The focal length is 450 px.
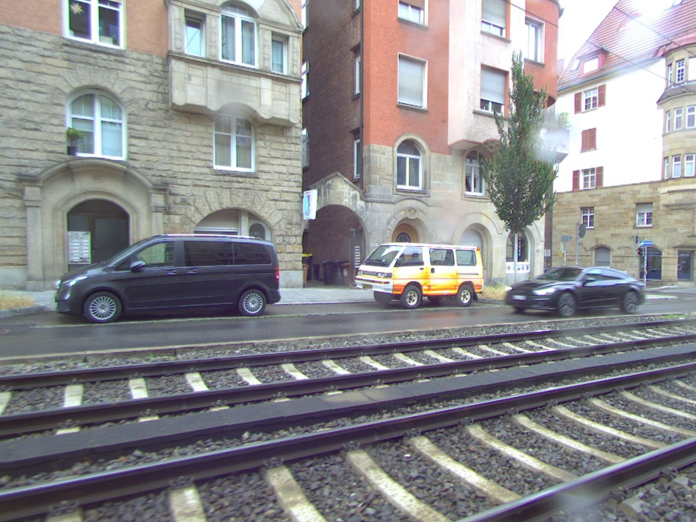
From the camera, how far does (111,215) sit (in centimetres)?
1432

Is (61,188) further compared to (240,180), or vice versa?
(240,180)

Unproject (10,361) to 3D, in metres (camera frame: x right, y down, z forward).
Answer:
(-9.21, 2.62, 12.58)

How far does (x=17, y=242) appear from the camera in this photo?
1278 centimetres

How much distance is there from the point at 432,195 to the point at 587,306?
26.3 feet

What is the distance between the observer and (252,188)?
15886mm

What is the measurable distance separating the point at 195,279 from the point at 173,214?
506 cm

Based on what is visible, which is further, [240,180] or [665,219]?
[665,219]

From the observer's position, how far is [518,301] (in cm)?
1352

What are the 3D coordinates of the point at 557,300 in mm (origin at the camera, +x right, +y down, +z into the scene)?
(5922, 1063, 12584)

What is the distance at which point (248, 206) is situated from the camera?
52.1 ft

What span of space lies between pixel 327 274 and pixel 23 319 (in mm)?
11994

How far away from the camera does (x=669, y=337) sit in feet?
30.6

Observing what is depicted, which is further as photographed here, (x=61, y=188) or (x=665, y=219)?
(x=665, y=219)

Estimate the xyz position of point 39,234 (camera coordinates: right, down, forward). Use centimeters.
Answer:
(-869, -72, 1300)

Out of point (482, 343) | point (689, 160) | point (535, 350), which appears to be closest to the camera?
point (535, 350)

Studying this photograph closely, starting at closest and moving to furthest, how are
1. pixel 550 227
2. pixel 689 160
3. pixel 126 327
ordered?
pixel 126 327 → pixel 689 160 → pixel 550 227

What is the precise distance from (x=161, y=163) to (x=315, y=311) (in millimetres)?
7045

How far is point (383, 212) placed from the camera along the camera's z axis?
61.2 ft

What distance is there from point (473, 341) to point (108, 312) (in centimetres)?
755

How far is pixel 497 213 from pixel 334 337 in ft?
38.7

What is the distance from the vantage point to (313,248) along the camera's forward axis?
22985mm

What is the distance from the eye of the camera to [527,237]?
76.5 ft
